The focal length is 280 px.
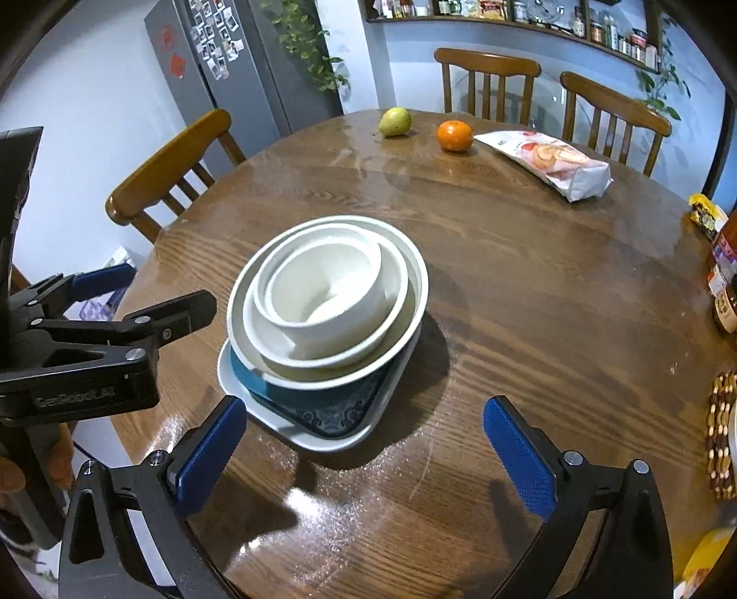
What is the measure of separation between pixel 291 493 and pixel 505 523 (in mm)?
158

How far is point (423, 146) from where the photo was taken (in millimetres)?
428

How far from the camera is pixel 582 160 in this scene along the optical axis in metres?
0.261

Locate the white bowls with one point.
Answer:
(327,295)

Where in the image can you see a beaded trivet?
(723, 433)

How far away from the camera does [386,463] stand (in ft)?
0.599

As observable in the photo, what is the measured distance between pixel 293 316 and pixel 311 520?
15.3cm

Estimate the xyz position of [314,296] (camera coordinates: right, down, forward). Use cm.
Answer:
(-4.0, -1.5, 21.6)

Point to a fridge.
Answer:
(221, 69)

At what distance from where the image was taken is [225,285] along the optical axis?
31.2 centimetres

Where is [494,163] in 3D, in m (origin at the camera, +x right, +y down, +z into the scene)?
(0.203, -0.241, 0.373)

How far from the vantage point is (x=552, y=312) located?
0.222 m

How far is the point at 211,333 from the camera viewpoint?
27.5 centimetres

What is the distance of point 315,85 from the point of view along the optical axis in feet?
3.505

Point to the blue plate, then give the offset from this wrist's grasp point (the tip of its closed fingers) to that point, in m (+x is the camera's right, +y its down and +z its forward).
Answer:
[332,410], offset (-0.026, 0.034, 0.070)

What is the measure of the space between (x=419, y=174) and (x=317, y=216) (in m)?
0.163

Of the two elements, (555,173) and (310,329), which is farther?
(555,173)

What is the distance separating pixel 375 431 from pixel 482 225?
24.7 cm

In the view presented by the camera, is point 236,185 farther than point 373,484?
Yes

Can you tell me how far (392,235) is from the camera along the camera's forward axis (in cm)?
20.3

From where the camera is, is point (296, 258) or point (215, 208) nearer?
point (296, 258)
